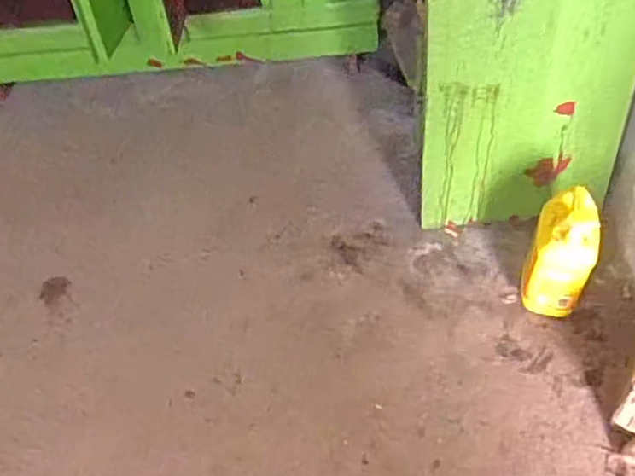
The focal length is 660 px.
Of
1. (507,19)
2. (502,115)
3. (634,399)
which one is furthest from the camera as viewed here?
(502,115)

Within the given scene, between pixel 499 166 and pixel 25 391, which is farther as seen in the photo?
pixel 499 166

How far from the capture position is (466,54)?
4.703 ft

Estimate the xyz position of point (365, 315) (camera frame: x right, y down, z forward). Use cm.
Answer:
(11.4, 18.3, 156.8)

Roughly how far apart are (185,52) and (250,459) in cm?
131.5

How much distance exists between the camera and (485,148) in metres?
1.62

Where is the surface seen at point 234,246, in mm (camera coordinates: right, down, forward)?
(-216, 21, 1720)

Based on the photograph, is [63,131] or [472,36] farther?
[63,131]

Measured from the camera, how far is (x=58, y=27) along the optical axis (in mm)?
2123

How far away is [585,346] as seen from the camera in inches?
59.01

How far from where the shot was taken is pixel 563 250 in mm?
1433

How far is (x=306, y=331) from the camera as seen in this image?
1518mm

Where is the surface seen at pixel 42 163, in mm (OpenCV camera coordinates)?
(-892, -242, 2150)

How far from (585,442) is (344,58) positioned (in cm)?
138.8

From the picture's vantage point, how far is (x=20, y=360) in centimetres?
157.0

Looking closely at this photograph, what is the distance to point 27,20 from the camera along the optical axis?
2096 mm

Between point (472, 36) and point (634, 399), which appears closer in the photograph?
point (634, 399)

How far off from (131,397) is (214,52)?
1.18 m

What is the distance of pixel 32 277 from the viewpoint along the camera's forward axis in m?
1.72

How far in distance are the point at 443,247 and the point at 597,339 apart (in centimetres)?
43.0

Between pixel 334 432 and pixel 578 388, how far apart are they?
1.767ft

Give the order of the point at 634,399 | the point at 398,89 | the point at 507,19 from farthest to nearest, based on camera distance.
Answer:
the point at 398,89 → the point at 507,19 → the point at 634,399

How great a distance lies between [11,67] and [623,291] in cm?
195.7
